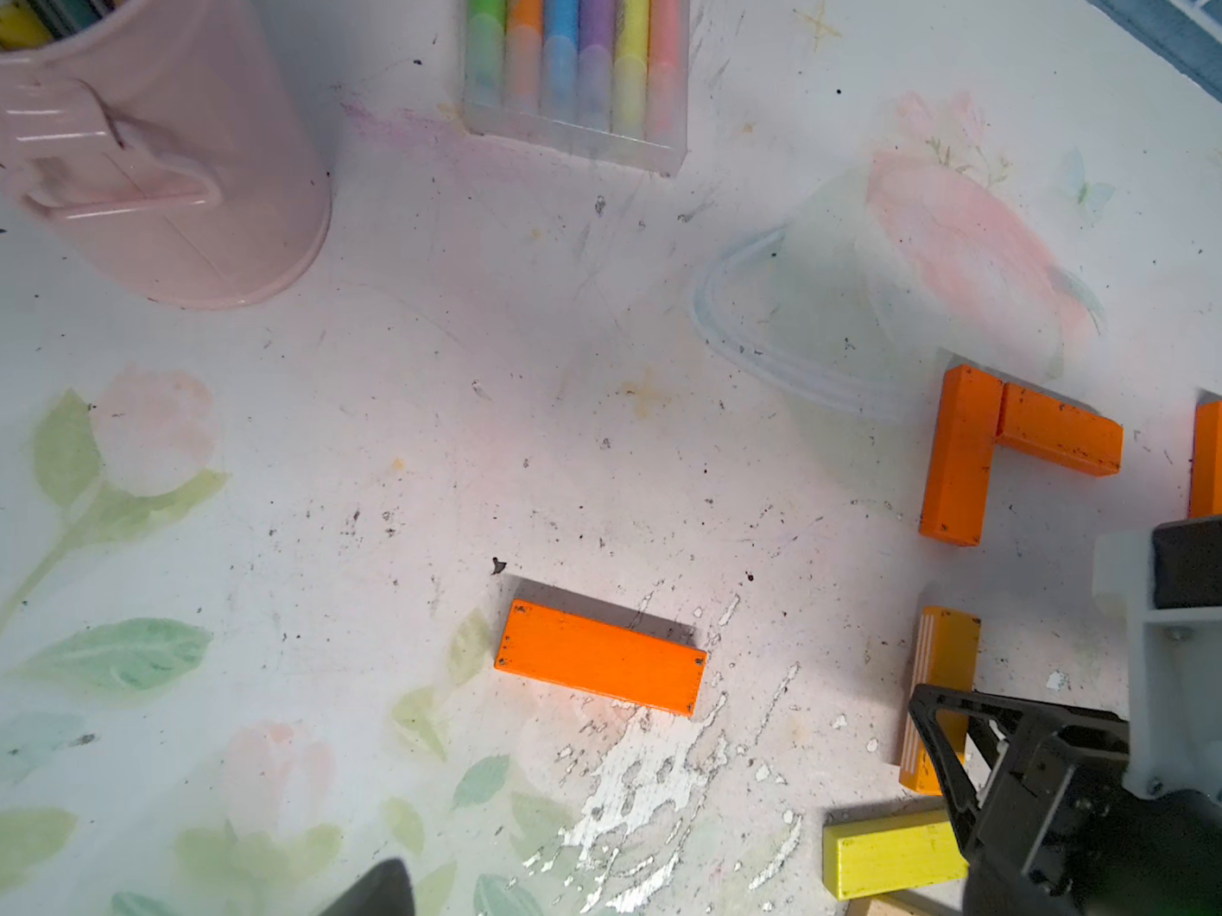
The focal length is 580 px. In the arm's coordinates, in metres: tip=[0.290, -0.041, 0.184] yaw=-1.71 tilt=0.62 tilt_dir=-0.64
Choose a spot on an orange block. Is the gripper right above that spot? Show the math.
Orange block: at (563, 649)
Going straight down, the gripper lands at: (564, 688)
Offset right in the image: about -0.001 m
Offset up in the image: about 0.015 m
Image right, in the arm's axes = (cos(yaw), sin(yaw)) = (cos(-1.71), sin(-1.71)) = (-0.139, -0.990)
Image up, in the arm's axes = (-sin(yaw), cos(yaw)) = (0.990, -0.139)
Move = offset right * image right + offset up * image up = -0.001 * (-0.139, -0.990) + 0.015 * (0.990, -0.139) = (0.015, -0.001) m
New position = tip + move = (0.290, -0.041) + (0.015, -0.001) = (0.305, -0.042) m
Length of the move = sqrt(0.015^2 + (-0.001)^2) = 0.015 m
Lined up (within 0.02 m)? 0.015 < 0.02, so yes
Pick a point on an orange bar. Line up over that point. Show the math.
Orange bar: at (1053, 430)
Going straight down, the gripper lands at: (564, 688)
Offset right in the image: about 0.273 m
Offset up in the image: about 0.121 m
Image right, in the arm's axes = (cos(yaw), sin(yaw)) = (cos(-1.71), sin(-1.71)) = (-0.139, -0.990)
Image up, in the arm's axes = (-sin(yaw), cos(yaw)) = (0.990, -0.139)
Move = offset right * image right + offset up * image up = 0.273 * (-0.139, -0.990) + 0.121 * (0.990, -0.139) = (0.082, -0.287) m
New position = tip + move = (0.290, -0.041) + (0.082, -0.287) = (0.372, -0.328) m
Length of the move = sqrt(0.082^2 + (-0.287)^2) = 0.298 m
Lined up to begin with (within 0.02 m)? 0.298 >= 0.02, so no
